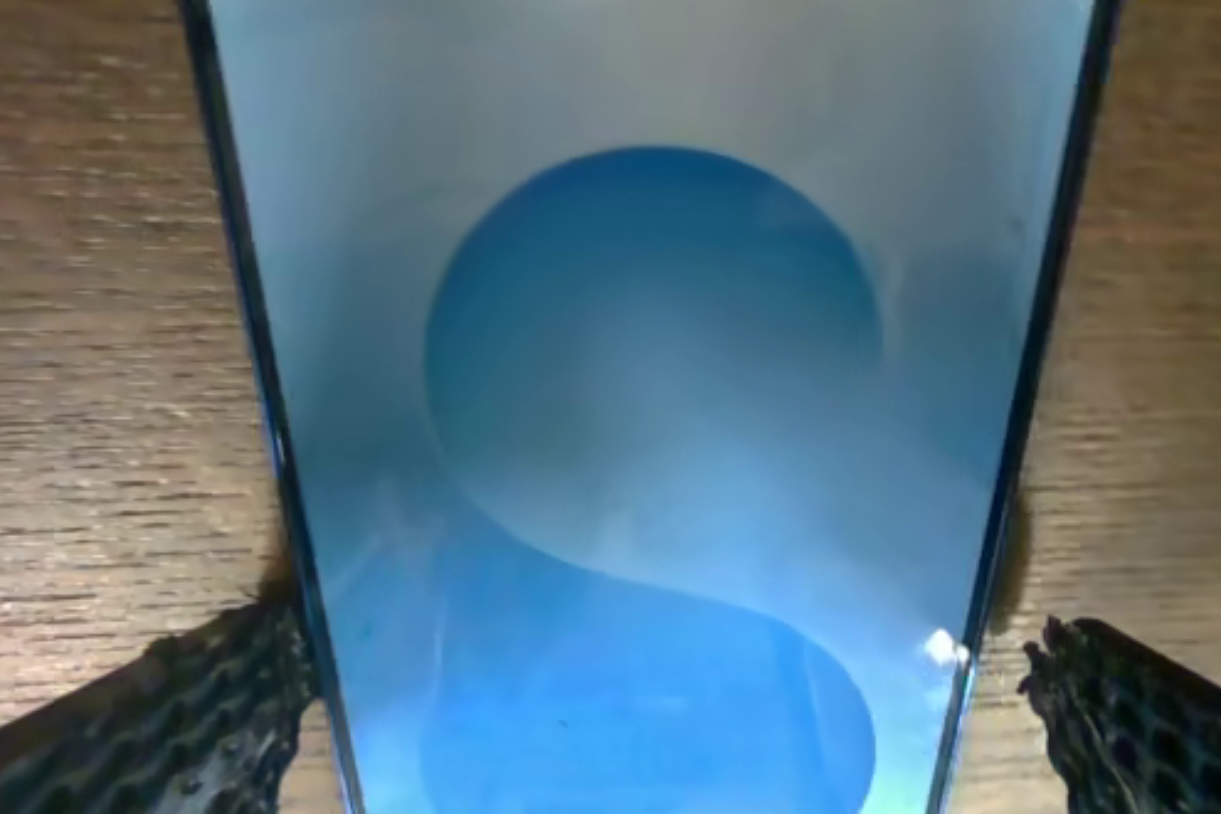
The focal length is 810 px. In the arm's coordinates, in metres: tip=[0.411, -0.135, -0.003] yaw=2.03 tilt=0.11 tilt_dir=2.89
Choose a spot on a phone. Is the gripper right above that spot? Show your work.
Phone: at (649, 168)
Going straight down, the gripper lands at: (679, 655)
Offset right in the image ≈ -0.003 m
Offset up in the image ≈ 0.056 m
Image right, in the arm's axes = (cos(yaw), sin(yaw)) = (cos(2.03), sin(2.03)) = (-0.443, 0.896)
Image up, in the arm's axes = (-sin(yaw), cos(yaw)) = (-0.896, -0.443)
Move = offset right × image right + offset up × image up = -0.003 × (-0.443, 0.896) + 0.056 × (-0.896, -0.443) = (-0.049, -0.027) m
Goal = tip + move = (0.411, -0.135) + (-0.049, -0.027) = (0.362, -0.162) m
Length of the move = √((-0.049)² + (-0.027)²) = 0.056 m
Lined up (within 0.02 m)? 0.056 ≥ 0.02, so no
